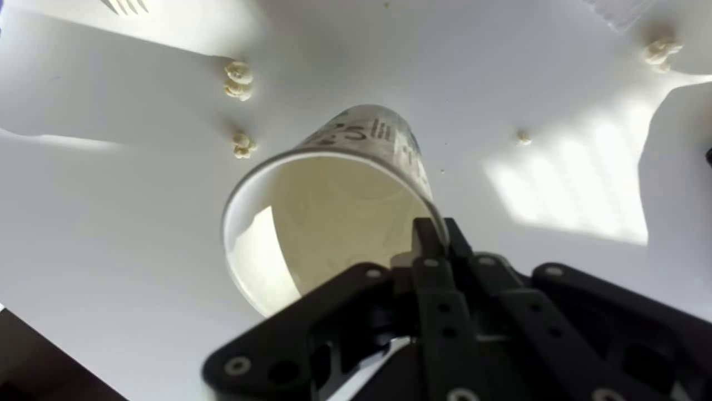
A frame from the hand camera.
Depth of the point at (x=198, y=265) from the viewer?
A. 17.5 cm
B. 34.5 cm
B

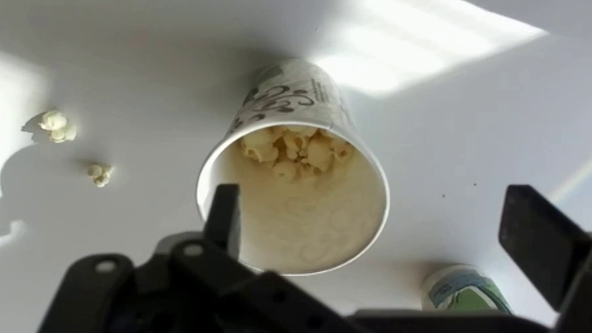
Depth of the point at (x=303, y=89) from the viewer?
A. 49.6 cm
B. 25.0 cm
B

